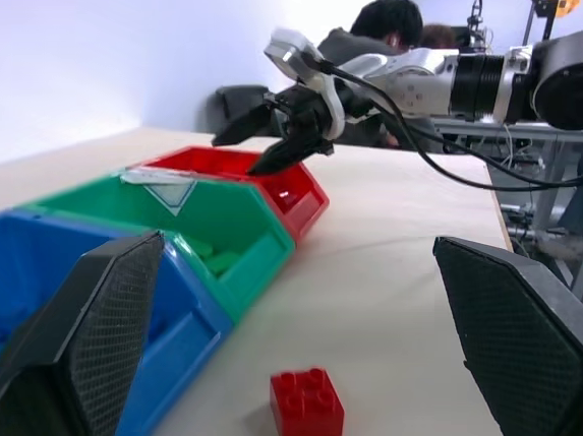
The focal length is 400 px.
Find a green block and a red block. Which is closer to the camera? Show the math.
Green block: at (236, 245), depth ≈ 36.2 cm
Red block: at (293, 194), depth ≈ 43.8 cm
Depths: 36.2 < 43.8
Closer to the camera: green block
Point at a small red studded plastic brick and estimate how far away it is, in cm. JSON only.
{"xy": [306, 406], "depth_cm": 20.1}
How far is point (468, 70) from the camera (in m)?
0.36
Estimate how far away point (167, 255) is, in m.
0.23
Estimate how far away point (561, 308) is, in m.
0.06
